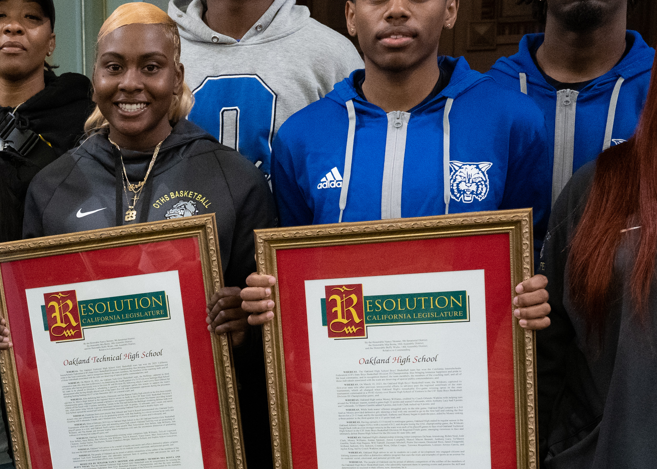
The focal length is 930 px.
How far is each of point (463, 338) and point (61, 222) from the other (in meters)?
0.86

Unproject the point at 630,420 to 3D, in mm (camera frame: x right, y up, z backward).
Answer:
(513, -317, -1605)

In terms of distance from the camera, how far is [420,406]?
1.79 meters

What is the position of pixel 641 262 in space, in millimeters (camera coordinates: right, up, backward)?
(536, -49, -1634)

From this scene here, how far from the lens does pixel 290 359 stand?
1806 mm

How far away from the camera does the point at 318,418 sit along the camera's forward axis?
1818 millimetres

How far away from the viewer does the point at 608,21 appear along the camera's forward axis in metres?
2.21

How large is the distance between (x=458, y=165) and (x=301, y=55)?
0.65 meters

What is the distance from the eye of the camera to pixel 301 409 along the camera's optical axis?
5.98ft

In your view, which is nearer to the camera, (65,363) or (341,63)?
(65,363)

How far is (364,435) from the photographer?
71.2 inches

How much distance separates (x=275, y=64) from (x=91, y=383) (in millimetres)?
965

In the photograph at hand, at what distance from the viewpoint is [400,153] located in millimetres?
1937

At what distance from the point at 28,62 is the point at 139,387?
1.09 metres

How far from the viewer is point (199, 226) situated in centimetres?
176

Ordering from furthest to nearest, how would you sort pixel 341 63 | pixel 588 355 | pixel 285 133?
1. pixel 341 63
2. pixel 285 133
3. pixel 588 355

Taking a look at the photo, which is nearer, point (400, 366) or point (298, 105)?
point (400, 366)

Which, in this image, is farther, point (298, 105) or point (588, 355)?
point (298, 105)

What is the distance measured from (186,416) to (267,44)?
1035 mm

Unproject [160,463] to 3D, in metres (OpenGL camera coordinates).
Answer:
(-0.34, -0.46, -1.84)

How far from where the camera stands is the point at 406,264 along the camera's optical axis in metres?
1.75

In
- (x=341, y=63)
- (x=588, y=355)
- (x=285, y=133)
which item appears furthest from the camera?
(x=341, y=63)

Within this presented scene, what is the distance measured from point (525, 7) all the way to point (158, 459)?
12.1 ft
